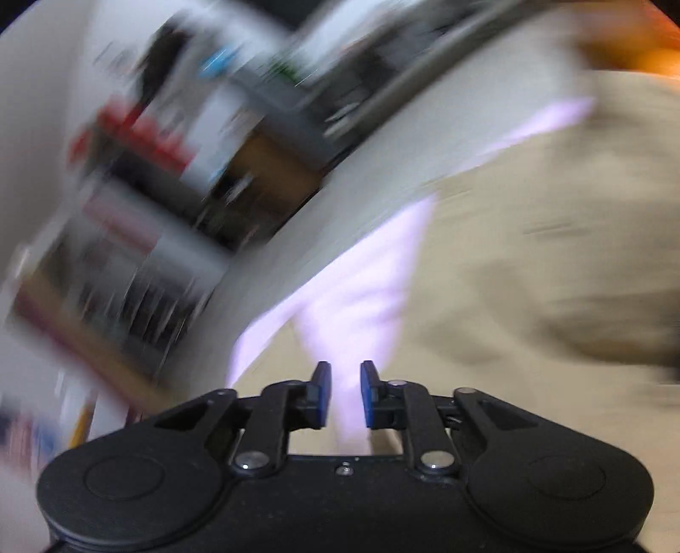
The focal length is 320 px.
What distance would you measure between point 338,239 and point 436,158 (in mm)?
607

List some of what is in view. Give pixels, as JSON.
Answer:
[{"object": "pink mat", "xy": [361, 297]}]

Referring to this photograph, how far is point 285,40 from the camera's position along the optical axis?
1581mm

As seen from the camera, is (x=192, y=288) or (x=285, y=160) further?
(x=192, y=288)

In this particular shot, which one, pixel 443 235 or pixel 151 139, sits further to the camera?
pixel 151 139

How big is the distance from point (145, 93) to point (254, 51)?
37.10 inches

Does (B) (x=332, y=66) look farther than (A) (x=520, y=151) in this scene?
Yes

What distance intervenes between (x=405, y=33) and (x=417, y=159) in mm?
911

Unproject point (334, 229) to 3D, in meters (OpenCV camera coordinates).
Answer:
(-0.066, -0.336, 1.623)

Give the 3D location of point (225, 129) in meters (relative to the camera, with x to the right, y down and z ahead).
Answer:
(-0.965, -1.303, 2.129)

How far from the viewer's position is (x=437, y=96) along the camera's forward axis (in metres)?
1.496

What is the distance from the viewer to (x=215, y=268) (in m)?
3.463

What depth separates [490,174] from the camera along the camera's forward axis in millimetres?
245

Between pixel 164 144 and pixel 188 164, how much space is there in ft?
1.022

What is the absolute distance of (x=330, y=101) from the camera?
186.4 centimetres

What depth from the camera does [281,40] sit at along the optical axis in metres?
1.577

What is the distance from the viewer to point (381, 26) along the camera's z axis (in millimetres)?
1351

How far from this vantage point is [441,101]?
1.423 meters
